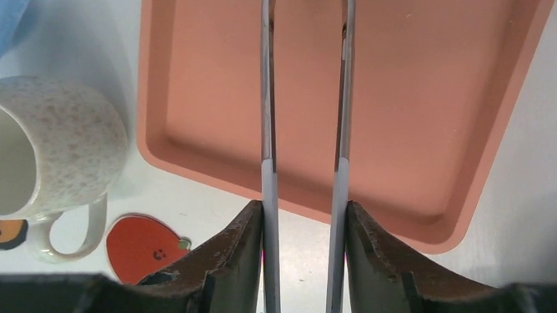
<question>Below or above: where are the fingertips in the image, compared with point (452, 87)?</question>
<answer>below</answer>
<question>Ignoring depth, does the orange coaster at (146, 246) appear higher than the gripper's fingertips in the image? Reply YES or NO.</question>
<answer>NO</answer>
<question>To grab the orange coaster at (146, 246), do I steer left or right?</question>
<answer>left</answer>
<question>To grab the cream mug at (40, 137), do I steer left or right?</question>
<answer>left</answer>
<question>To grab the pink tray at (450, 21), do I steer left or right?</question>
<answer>right</answer>
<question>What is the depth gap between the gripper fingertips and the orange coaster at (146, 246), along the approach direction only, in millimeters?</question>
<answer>60 mm</answer>
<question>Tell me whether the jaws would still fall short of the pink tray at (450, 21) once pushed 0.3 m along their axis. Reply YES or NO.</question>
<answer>NO</answer>
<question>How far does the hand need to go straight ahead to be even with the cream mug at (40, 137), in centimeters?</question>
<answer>6.1 cm</answer>
